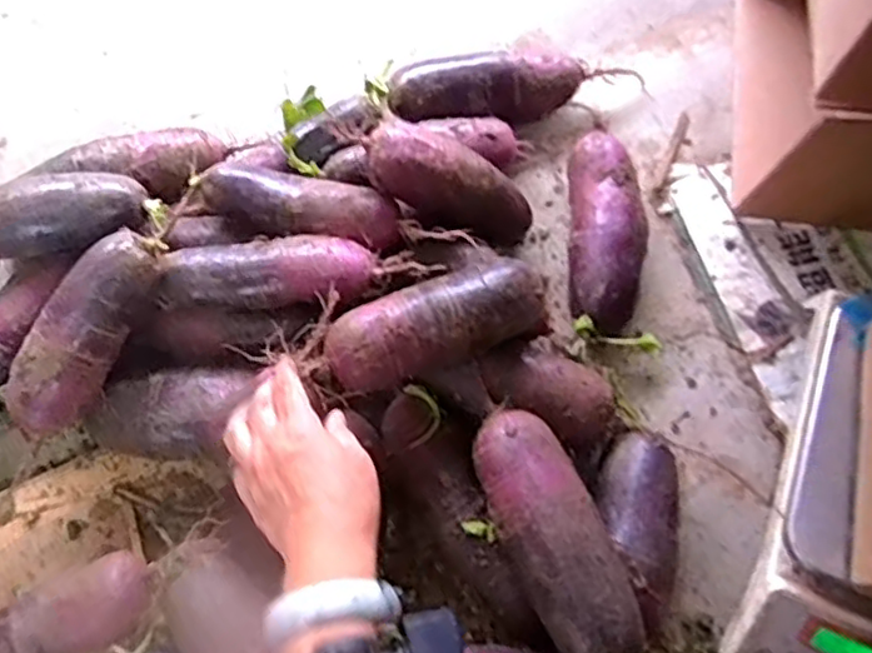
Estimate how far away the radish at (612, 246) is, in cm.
71.2
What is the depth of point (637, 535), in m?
0.577
